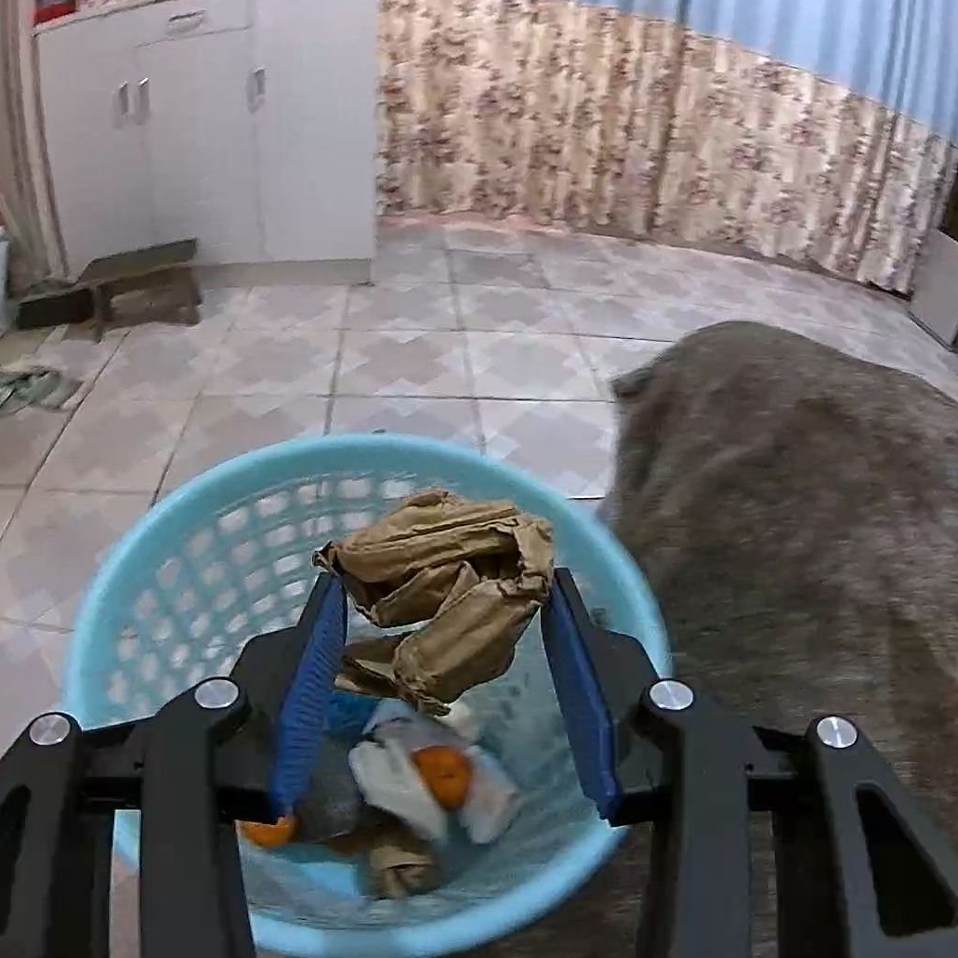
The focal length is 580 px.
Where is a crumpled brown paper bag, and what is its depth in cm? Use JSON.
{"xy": [442, 590], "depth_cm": 11.3}
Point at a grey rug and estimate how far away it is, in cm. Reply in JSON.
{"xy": [814, 523], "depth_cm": 27.3}
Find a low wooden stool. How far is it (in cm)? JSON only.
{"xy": [145, 291], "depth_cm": 147.8}
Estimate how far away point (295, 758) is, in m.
0.072
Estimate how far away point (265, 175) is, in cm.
139.8
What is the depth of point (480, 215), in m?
2.127
